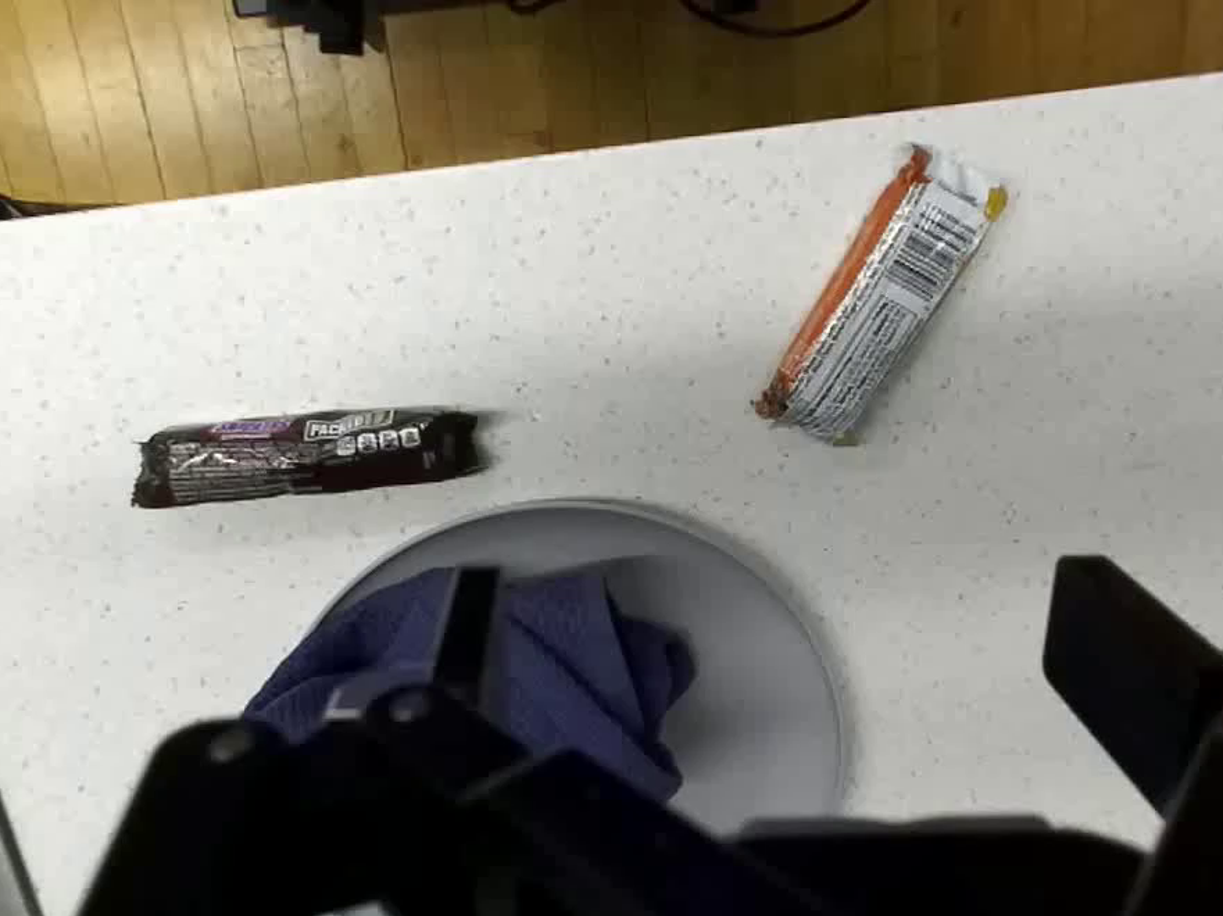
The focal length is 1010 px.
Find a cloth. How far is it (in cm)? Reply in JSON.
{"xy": [579, 682], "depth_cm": 39.0}
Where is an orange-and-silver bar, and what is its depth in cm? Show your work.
Location: (883, 297)
Opposite edges: (795, 427), (964, 165)
Size in pixels = sqrt((964 - 795)**2 + (427 - 165)**2) = 312 px
Physical size ~ 12.0 cm
Distance = focal length * physical size / size in pixels = 1010 * 12.0 / 312 = 38.8 cm
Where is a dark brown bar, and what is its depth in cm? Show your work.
Location: (306, 455)
Opposite edges: (140, 469), (479, 438)
Size in pixels = sqrt((479 - 140)**2 + (469 - 438)**2) = 340 px
Physical size ~ 13.5 cm
Distance = focal length * physical size / size in pixels = 1010 * 13.5 / 340 = 40.1 cm
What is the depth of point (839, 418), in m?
0.411
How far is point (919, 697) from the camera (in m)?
0.482
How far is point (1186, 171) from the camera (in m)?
0.409
